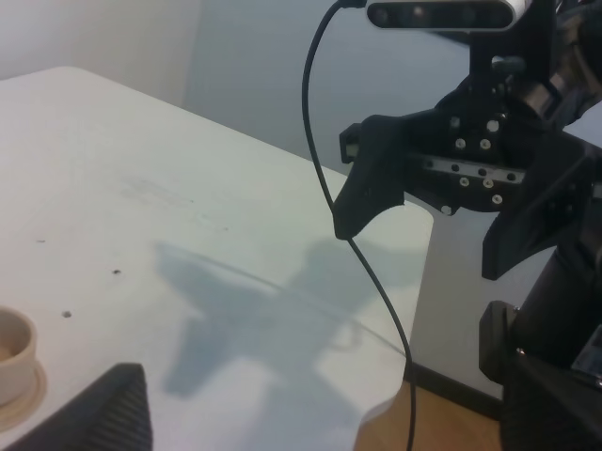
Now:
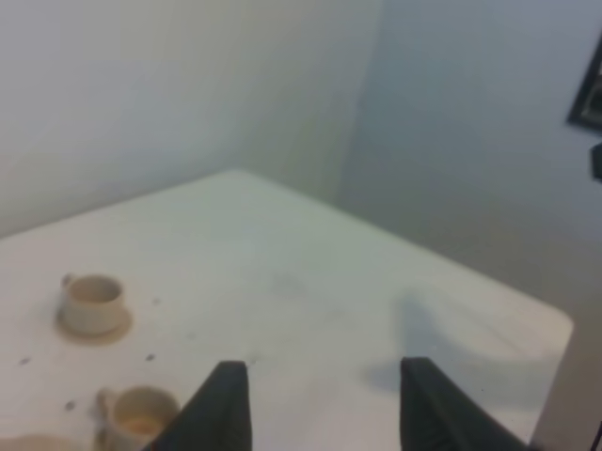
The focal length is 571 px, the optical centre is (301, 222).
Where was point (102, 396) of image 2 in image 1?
out of view
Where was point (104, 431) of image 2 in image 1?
out of view
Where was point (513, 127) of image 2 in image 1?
[367, 20]
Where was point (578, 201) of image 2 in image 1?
[430, 96]
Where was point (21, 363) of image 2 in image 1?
out of view
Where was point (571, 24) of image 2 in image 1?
out of view
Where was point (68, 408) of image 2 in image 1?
out of view
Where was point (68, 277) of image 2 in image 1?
out of view
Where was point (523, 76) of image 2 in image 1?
out of view
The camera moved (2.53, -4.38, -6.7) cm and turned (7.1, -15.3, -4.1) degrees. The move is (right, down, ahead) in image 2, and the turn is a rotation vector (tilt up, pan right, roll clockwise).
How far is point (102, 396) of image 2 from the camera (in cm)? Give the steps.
Match in image 1: out of view, so can't triangulate
Depth by eye ≈ 46.7 cm
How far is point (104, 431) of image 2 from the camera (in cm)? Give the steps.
Match in image 1: out of view, so can't triangulate
Depth by eye ≈ 44.4 cm
